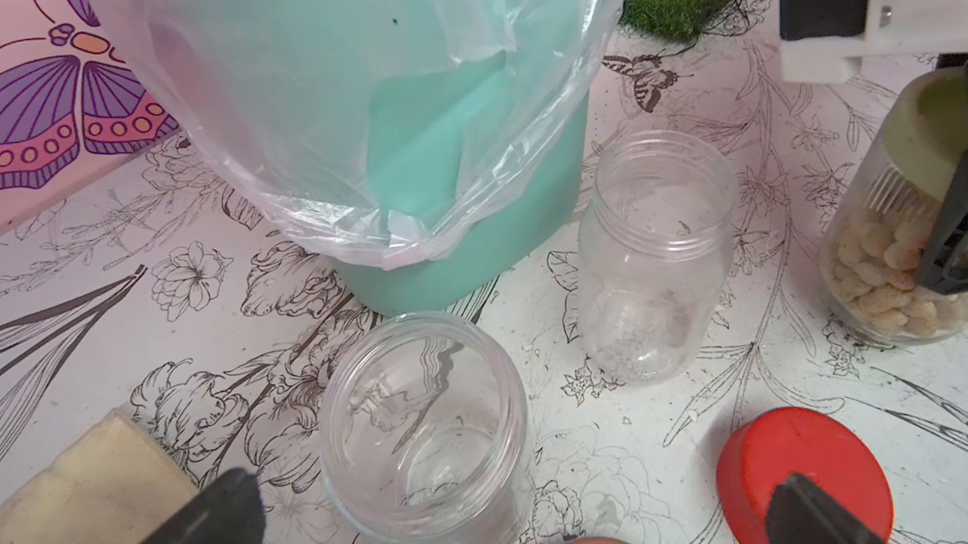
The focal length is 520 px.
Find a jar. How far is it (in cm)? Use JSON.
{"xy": [656, 222], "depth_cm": 22.8}
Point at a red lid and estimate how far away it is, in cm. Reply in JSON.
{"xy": [795, 439], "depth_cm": 25.0}
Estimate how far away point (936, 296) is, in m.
0.255
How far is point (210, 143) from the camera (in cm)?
21.1
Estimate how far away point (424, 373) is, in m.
0.217
